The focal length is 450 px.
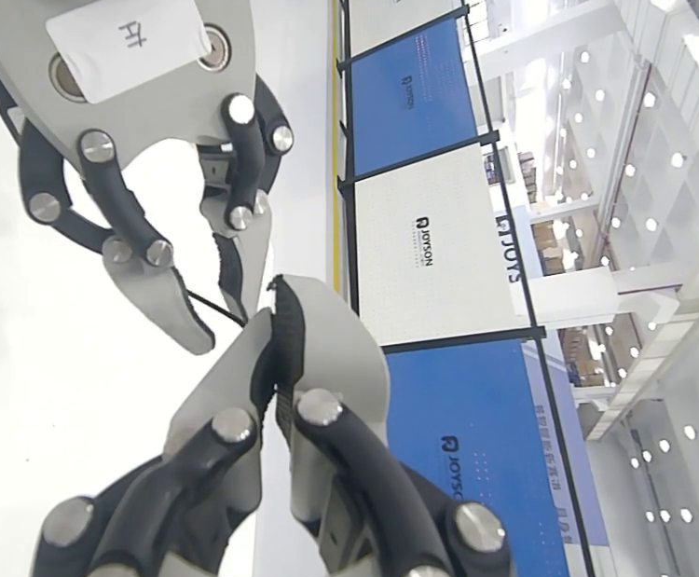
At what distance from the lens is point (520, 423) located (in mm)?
2170

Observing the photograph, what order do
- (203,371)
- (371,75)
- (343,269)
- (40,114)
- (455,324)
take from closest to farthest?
(40,114), (203,371), (455,324), (343,269), (371,75)

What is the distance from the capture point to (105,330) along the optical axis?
32.8 cm

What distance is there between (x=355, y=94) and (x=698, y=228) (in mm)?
3950

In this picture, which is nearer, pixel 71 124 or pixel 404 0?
pixel 71 124

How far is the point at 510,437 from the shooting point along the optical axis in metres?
2.15

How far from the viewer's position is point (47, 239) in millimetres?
291

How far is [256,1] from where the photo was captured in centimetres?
226.6

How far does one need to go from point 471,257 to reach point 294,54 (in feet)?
5.43

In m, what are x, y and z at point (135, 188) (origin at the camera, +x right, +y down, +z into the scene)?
(-0.209, -0.098, 0.391)

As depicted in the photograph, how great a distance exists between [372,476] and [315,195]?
260.9cm

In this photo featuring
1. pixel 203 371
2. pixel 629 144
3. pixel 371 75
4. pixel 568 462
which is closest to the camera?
pixel 203 371

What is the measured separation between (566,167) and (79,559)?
7.00m

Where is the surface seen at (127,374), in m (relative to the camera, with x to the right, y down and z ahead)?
(-0.195, 0.076, 0.341)

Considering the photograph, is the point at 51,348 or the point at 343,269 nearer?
the point at 51,348

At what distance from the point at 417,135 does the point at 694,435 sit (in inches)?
222.50

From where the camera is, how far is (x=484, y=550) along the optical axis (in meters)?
0.06

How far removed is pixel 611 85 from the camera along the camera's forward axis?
5.73 m

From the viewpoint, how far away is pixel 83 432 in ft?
0.95

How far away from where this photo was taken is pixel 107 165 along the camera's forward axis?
11.3 centimetres

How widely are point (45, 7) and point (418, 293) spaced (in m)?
2.62

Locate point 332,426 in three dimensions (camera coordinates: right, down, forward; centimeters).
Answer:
(-0.3, 2.8, 8.4)

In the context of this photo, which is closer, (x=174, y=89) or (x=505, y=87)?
(x=174, y=89)
